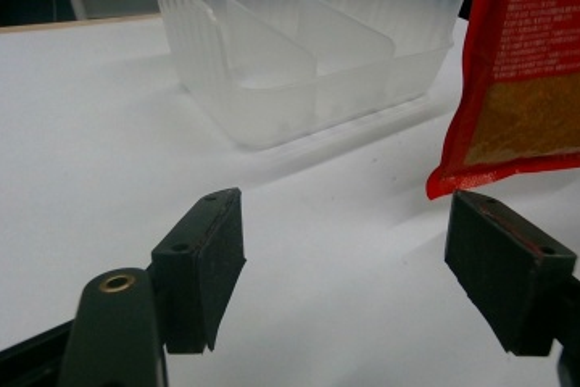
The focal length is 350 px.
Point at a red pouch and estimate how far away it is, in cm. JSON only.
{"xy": [548, 79], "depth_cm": 17.2}
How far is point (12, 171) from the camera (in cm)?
21.3
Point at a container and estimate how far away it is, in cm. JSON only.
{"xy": [310, 65], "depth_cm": 23.9}
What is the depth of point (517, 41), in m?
0.16
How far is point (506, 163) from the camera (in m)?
0.20
